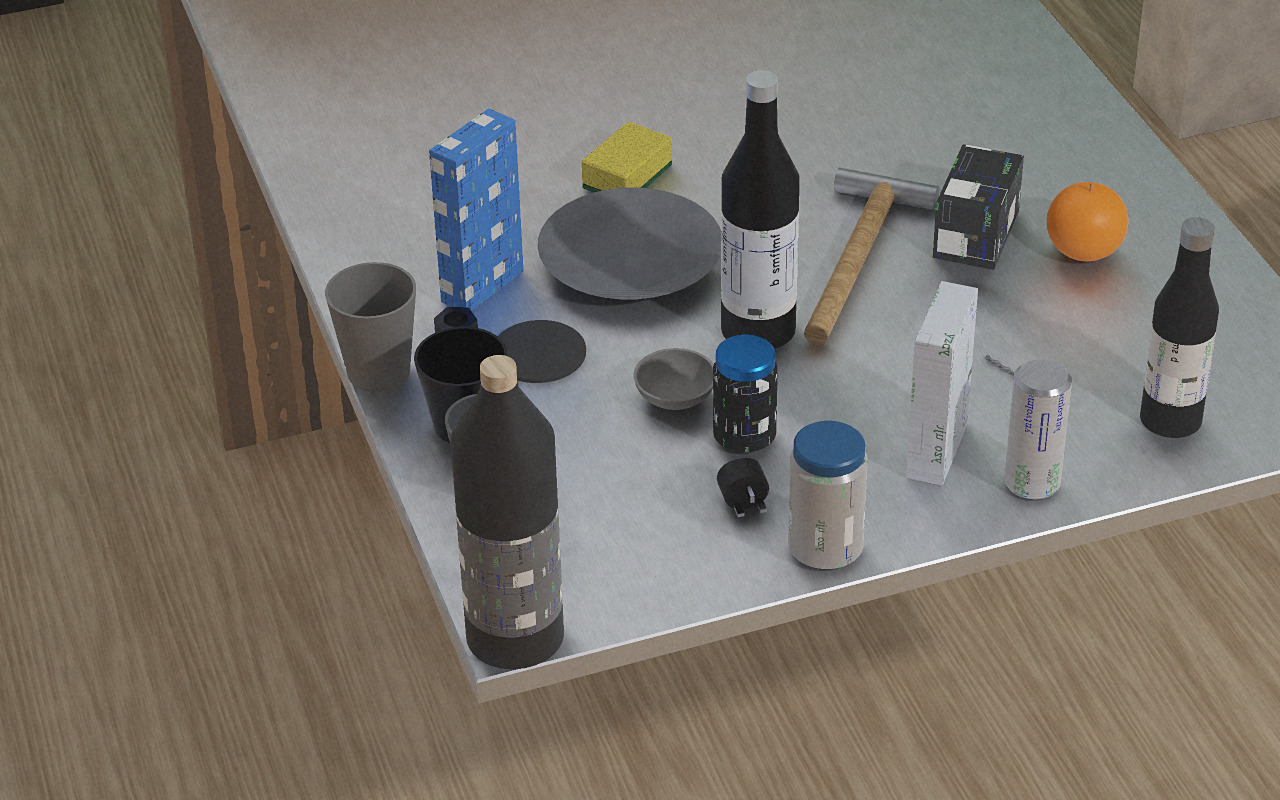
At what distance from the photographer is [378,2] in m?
3.295

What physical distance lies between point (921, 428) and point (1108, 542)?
130.0 cm

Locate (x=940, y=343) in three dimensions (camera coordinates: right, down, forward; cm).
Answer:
(27.3, -5.1, 252.1)

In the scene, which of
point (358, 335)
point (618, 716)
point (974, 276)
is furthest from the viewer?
point (618, 716)

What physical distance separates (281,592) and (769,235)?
131.1cm

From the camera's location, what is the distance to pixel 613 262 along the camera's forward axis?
2893mm

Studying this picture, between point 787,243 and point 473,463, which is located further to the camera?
point 787,243

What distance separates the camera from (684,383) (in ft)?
8.991

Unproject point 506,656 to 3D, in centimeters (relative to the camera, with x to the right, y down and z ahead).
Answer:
(-11.8, 22.6, 244.0)

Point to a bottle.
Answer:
[760, 225]

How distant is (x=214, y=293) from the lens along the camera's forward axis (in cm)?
381.5

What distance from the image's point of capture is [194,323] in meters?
4.222

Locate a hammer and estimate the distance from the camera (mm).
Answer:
[862, 237], 2884 mm

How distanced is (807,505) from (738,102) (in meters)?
0.766

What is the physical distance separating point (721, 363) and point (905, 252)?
379mm

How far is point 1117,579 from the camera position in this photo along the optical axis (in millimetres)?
3763

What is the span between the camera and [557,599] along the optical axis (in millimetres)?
2432

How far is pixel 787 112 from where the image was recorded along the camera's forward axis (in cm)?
310.5

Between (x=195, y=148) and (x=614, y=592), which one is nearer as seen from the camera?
(x=614, y=592)
